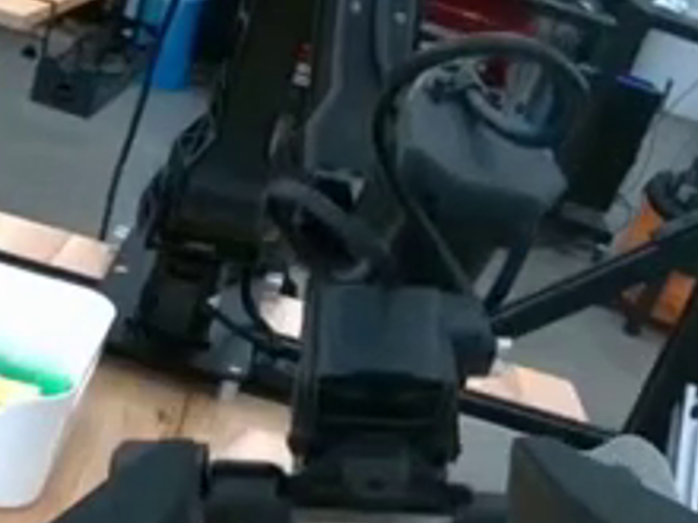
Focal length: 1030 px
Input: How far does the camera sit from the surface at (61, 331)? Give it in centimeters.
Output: 65.4 centimeters, roughly.
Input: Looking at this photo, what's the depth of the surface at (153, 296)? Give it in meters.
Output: I'd say 0.740 meters.
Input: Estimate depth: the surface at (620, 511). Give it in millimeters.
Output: I'd estimate 86 millimeters.
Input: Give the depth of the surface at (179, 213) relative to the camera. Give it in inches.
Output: Roughly 27.0 inches.
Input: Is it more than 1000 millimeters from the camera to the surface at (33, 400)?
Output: nope
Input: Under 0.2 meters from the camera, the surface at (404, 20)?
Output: nope
